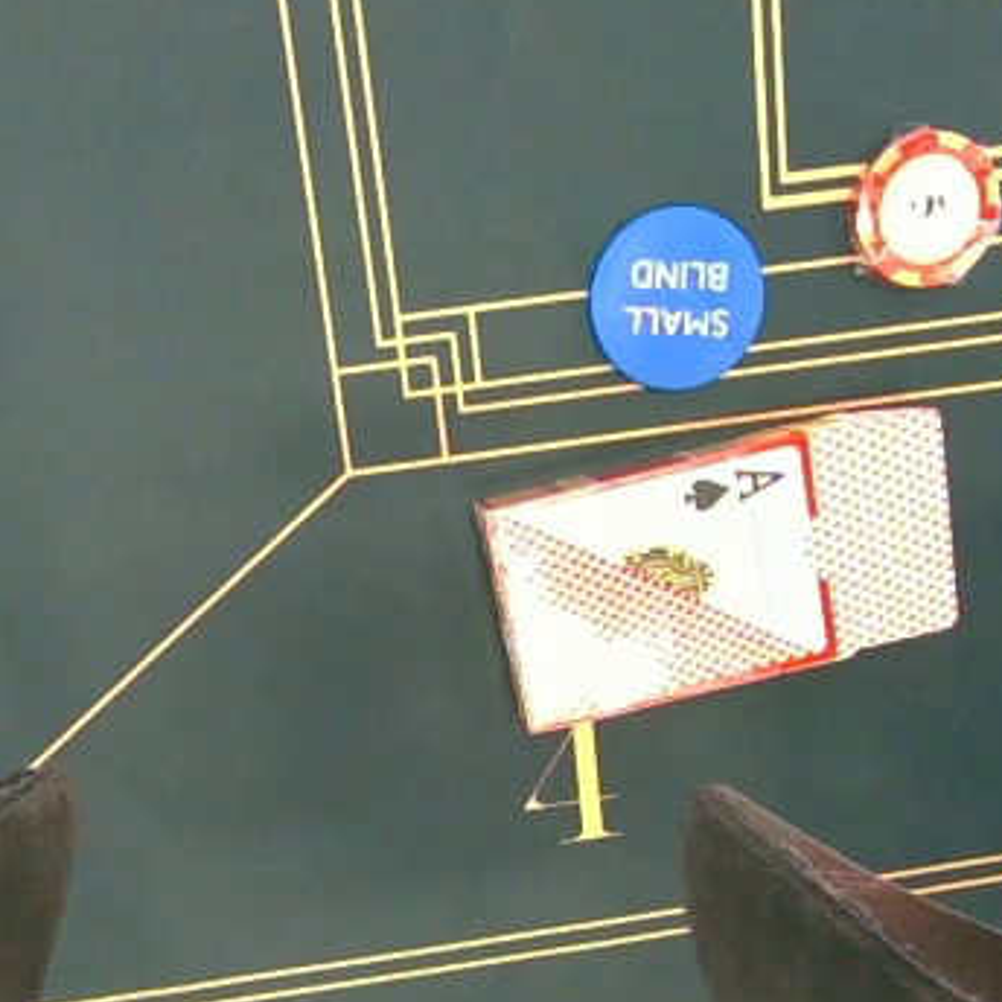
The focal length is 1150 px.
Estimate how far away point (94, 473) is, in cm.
31.6
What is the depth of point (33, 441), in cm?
31.3
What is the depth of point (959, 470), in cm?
33.5
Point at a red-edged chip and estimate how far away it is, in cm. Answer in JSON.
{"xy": [924, 208], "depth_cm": 30.9}
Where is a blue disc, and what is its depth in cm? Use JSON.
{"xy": [680, 283], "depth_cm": 31.2}
